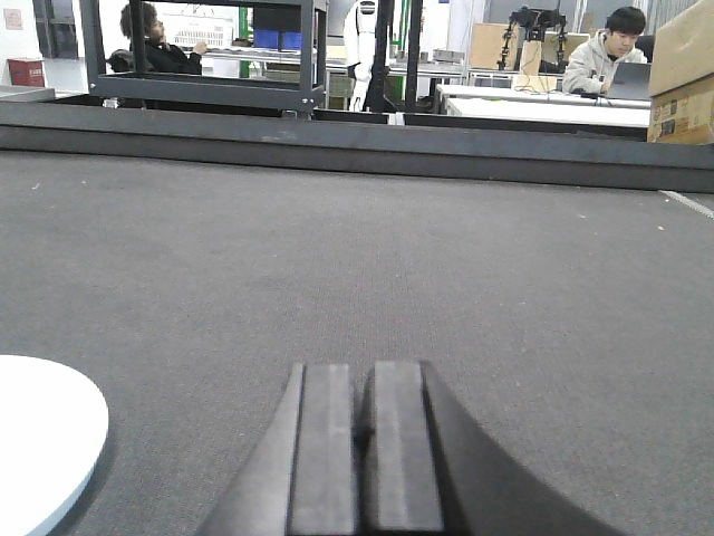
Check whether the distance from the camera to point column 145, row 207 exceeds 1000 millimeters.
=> no
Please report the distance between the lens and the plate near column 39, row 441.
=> about 310 millimeters
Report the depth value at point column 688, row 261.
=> about 658 millimeters
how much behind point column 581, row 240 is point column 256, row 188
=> about 153 millimeters
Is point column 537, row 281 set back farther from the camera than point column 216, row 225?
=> no
